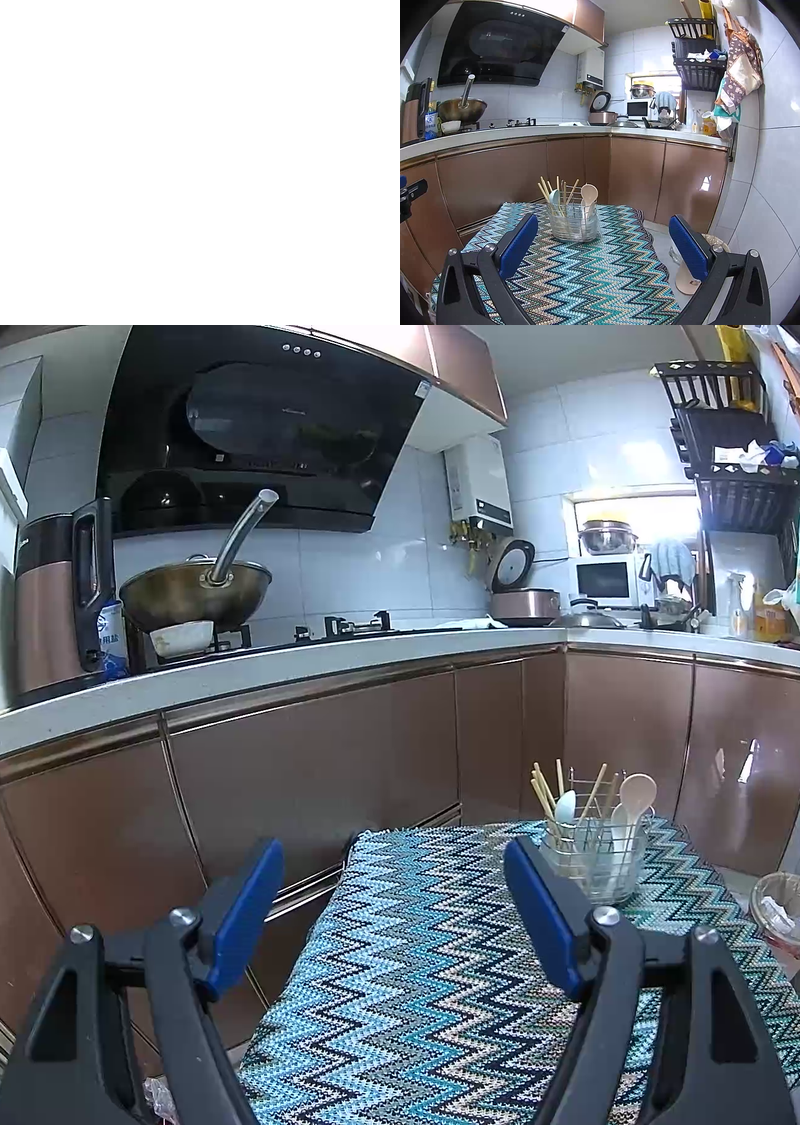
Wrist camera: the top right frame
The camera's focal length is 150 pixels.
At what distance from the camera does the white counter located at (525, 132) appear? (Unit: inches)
25.2 inches
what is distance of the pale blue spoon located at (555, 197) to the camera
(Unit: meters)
0.416 meters
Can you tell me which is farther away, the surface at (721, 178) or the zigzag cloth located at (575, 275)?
the surface at (721, 178)
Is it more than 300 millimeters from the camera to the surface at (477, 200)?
yes
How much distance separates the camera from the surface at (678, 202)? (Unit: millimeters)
1014 millimeters
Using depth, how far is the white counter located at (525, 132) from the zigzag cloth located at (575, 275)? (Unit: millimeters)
619 millimeters
